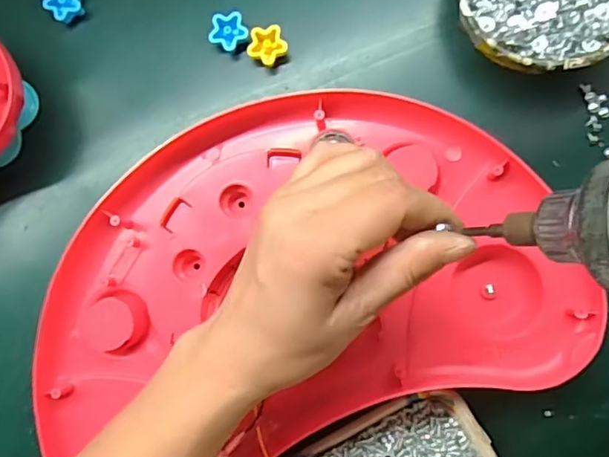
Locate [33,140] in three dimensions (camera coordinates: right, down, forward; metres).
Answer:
(-0.199, -0.065, 0.404)

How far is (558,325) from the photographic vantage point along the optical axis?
1.070 ft

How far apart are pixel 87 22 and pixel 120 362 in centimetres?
24.5

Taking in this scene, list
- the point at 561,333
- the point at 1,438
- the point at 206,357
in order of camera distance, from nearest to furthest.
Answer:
the point at 206,357 < the point at 561,333 < the point at 1,438

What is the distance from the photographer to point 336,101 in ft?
1.114

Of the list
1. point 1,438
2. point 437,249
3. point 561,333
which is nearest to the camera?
point 437,249

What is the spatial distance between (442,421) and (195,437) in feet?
0.574

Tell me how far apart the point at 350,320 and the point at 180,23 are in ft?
0.888

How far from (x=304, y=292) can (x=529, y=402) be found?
8.76 inches

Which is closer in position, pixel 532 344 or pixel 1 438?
pixel 532 344

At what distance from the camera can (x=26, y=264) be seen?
400 mm

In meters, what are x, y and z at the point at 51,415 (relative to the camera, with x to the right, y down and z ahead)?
(-0.155, 0.115, 0.339)

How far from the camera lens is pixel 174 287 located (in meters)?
0.349

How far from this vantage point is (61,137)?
1.325 ft

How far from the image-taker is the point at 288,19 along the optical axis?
0.391 meters

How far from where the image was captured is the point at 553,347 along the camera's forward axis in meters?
0.322

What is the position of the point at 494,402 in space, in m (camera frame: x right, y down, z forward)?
(0.125, 0.115, 0.362)

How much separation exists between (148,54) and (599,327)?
343 millimetres

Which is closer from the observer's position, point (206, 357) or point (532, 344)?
point (206, 357)

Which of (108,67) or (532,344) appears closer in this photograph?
(532,344)

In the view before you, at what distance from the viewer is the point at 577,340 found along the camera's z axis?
0.314 metres

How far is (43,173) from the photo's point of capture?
40.6 cm

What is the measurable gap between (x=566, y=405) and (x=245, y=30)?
0.331 metres
